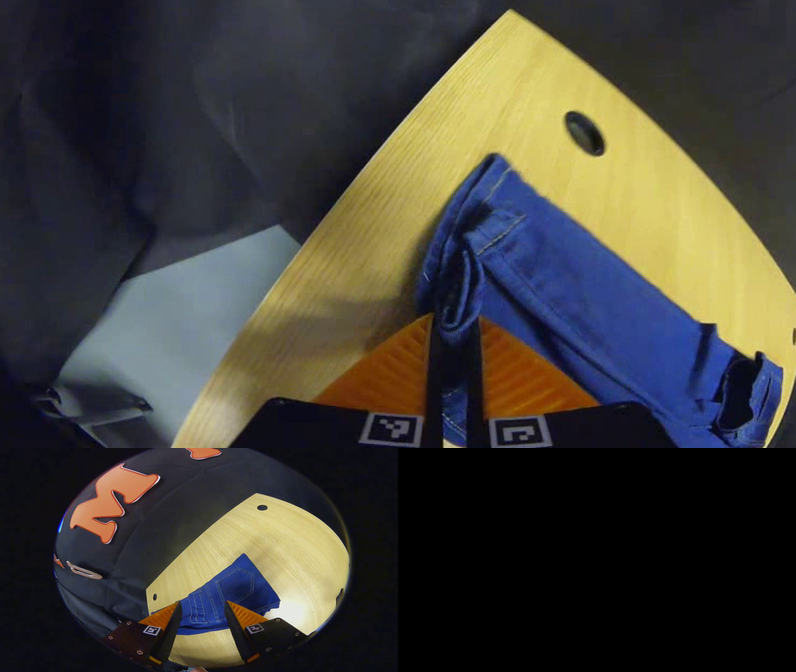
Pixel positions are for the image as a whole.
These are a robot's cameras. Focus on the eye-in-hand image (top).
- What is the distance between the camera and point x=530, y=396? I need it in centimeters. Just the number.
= 8.7
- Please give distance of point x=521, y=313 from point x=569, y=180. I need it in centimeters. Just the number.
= 14.7
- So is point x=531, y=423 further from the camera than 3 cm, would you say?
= Yes.
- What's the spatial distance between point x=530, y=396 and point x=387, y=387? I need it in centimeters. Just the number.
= 4.4
